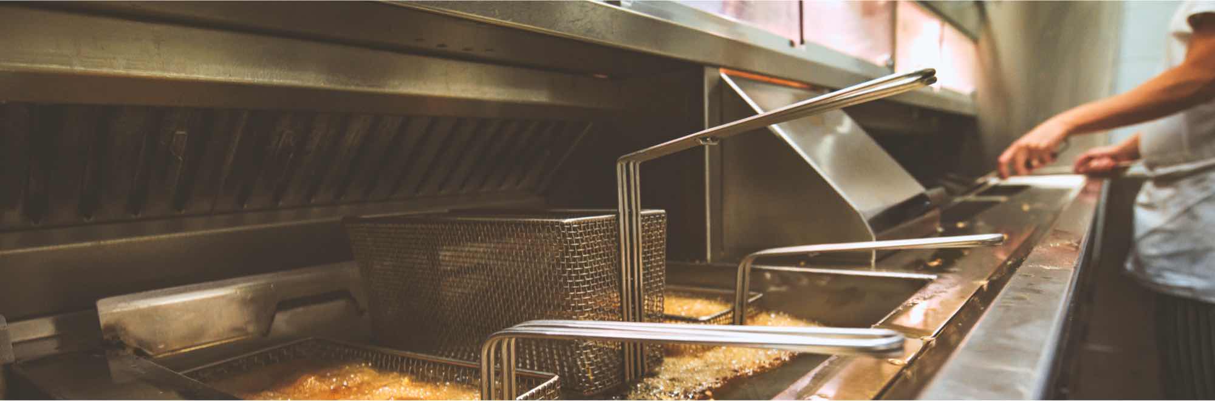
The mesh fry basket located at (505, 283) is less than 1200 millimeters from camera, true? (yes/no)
yes
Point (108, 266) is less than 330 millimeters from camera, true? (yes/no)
no
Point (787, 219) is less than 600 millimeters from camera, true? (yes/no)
no
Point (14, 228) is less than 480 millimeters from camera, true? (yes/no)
no
